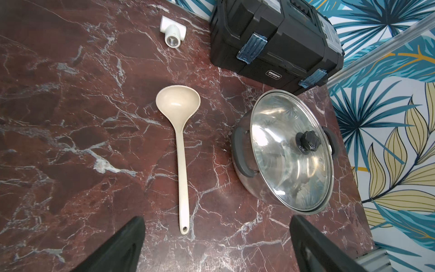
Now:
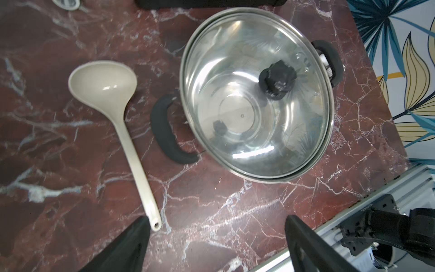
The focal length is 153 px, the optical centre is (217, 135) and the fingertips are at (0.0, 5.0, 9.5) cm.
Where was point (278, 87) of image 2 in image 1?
[310, 146]
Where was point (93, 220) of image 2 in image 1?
[137, 205]
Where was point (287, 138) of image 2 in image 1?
[296, 186]
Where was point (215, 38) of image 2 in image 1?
[271, 102]
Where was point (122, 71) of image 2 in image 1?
[195, 98]
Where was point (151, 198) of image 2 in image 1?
[186, 202]
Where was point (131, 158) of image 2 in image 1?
[180, 162]
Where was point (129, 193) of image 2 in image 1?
[171, 192]
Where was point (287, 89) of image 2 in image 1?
[314, 149]
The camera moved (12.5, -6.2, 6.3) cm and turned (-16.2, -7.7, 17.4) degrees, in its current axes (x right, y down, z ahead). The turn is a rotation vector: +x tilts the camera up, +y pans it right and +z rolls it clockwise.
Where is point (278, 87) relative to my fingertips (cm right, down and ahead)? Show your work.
In image 1: (310, 146)
Lens distortion: small
With the camera's turn undone = (310, 146) rotated by (16.2, 7.7, -17.4) degrees = (338, 65)
Disparity in x = 338 - 278 = 60 px
Pixels from centre = 338 - 217 = 121 px
Depth = (focal length · move right - pixels from centre · move ahead) / disparity = (153 · 12.5 - 121 · 6.3) / 60 = (1912.5 - 762.3) / 60 = 1150.2 / 60 = 19.2 cm
Right of the camera ≈ 7.7 cm
Down from the camera ≈ -5.6 cm
From the fingertips = (right, down, depth) - fingertips = (7.7, -5.6, 19.2) - (0.0, 5.0, 9.5) = (7.7, -10.6, 9.7) cm
Between the fingers? no
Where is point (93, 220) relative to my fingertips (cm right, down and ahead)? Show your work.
In image 1: (137, 205)
Lens distortion: small
With the camera's turn undone = (137, 205) rotated by (16.2, 7.7, -17.4) degrees = (182, 171)
Disparity in x = 182 - 93 = 89 px
Pixels from centre = 182 - 217 = -35 px
Depth = (focal length · move right - pixels from centre · move ahead) / disparity = (153 · 12.5 - (-35) · 6.3) / 89 = (1912.5 - (-220.5)) / 89 = 2133 / 89 = 24.0 cm
Right of the camera ≈ -19.5 cm
Down from the camera ≈ 12.6 cm
From the fingertips = (right, down, depth) - fingertips = (-19.5, 12.6, 24.0) - (0.0, 5.0, 9.5) = (-19.5, 7.6, 14.5) cm
Between the fingers? no
